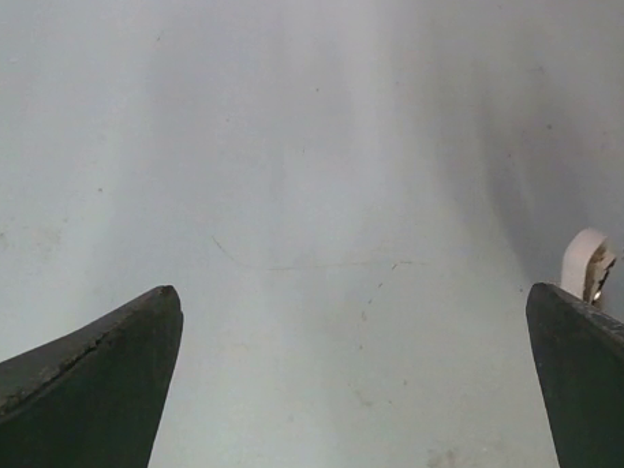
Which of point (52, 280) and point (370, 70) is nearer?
point (52, 280)

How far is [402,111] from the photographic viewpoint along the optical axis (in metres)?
0.52

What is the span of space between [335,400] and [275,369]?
0.150 feet

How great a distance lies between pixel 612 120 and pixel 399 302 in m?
0.29

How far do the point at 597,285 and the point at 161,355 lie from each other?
305 mm

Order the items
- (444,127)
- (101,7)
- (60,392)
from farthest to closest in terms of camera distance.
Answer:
(101,7) > (444,127) > (60,392)

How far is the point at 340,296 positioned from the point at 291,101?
0.19 m

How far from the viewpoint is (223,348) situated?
1.332 feet

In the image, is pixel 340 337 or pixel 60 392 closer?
pixel 60 392

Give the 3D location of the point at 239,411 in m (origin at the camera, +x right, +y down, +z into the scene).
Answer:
(-0.046, 0.115, 0.387)

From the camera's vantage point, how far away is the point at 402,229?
0.46 meters

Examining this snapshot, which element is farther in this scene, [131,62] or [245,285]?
[131,62]

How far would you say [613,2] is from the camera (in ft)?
2.03

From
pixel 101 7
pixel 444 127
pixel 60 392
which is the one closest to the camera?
pixel 60 392

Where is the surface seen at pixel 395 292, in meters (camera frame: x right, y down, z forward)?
(0.062, 0.044, 0.433)

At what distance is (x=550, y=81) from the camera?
0.55 metres

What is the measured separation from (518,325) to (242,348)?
0.20 metres

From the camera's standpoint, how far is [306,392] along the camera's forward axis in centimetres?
39.5

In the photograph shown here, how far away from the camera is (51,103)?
0.50 meters

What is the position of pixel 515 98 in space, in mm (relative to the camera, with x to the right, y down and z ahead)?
(192, -127, 537)

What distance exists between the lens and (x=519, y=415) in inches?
15.55

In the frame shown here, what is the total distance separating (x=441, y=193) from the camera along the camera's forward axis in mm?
478

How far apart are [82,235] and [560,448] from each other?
389 millimetres
